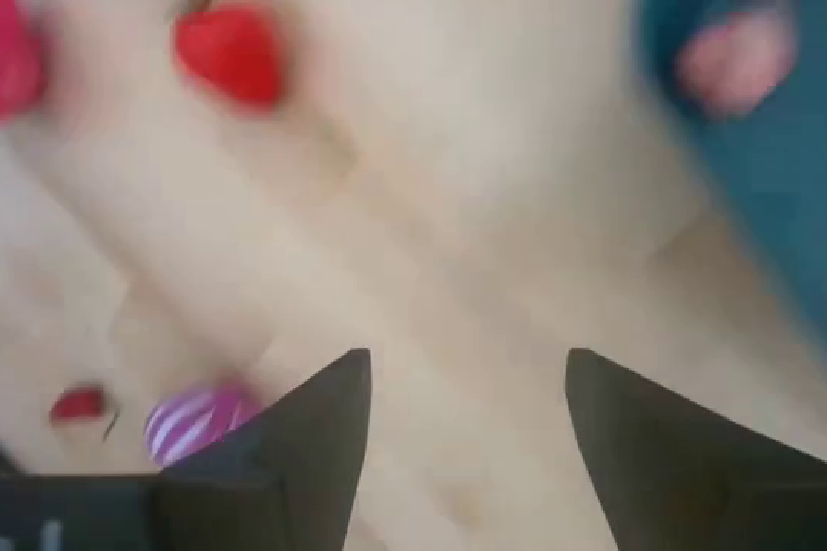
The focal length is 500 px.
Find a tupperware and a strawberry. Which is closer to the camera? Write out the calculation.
Tupperware: at (817, 169), depth ≈ 14.6 cm
Strawberry: at (230, 56), depth ≈ 17.5 cm
Depths: 14.6 < 17.5
Closer to the camera: tupperware
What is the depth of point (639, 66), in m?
0.158
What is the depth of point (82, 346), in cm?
28.3
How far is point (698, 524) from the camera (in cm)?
6.4
